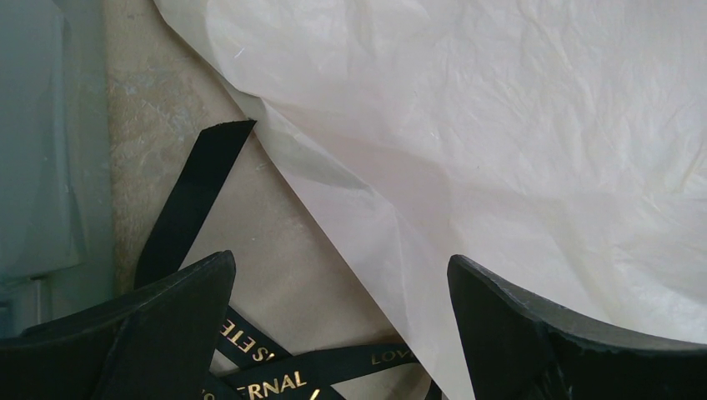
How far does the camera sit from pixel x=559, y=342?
2.7 inches
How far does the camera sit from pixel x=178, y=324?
4.0 inches
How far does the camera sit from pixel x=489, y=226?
10.6 inches
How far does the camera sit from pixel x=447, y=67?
11.1 inches
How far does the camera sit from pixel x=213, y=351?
4.9 inches
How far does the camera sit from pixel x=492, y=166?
11.3 inches
